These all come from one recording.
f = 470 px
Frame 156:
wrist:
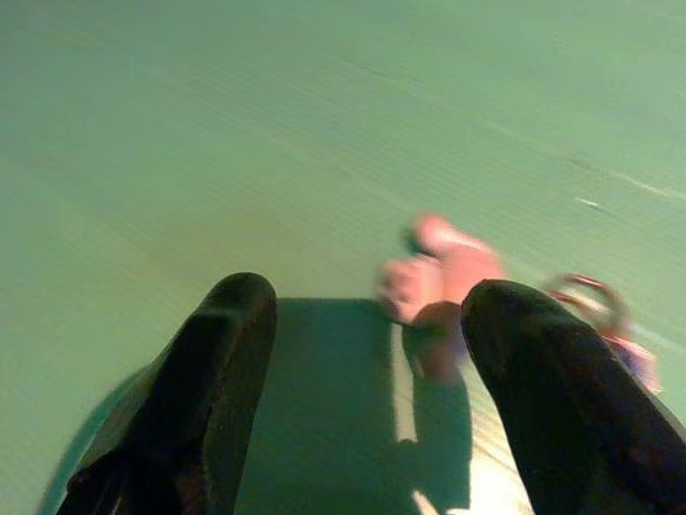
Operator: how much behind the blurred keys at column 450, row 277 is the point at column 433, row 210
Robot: 0.9 inches
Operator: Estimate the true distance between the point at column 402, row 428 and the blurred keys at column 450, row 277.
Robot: 1.8 inches
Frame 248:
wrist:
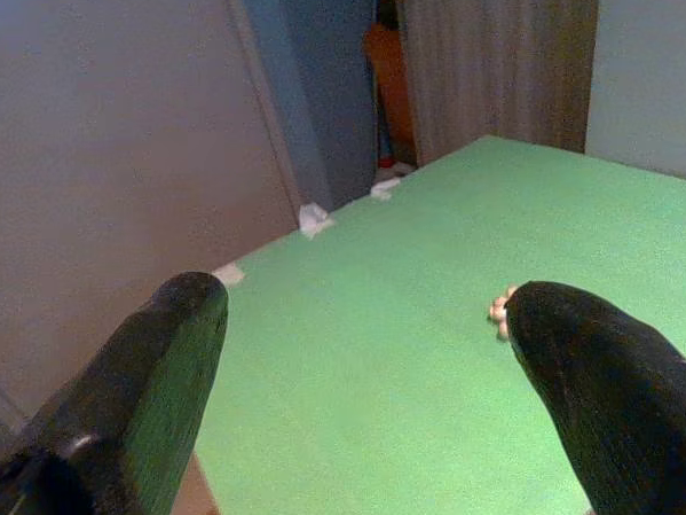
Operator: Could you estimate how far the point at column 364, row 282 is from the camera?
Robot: 19.6 inches
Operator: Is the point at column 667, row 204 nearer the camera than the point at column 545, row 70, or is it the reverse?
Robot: The point at column 667, row 204
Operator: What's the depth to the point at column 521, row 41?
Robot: 30.0 inches
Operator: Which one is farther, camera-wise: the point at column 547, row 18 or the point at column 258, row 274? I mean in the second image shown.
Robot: The point at column 547, row 18
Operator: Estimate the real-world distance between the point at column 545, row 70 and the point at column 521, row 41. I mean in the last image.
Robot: 2.4 inches
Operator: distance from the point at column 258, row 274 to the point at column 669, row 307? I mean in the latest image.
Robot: 16.1 inches
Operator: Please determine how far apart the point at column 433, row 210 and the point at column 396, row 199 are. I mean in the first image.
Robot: 0.5 inches
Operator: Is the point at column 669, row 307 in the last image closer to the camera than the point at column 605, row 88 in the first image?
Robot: No
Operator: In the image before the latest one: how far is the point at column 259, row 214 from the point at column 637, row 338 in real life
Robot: 5.1 inches
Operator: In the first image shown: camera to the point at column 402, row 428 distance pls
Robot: 5.1 inches
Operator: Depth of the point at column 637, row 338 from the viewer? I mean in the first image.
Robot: 5.4 inches
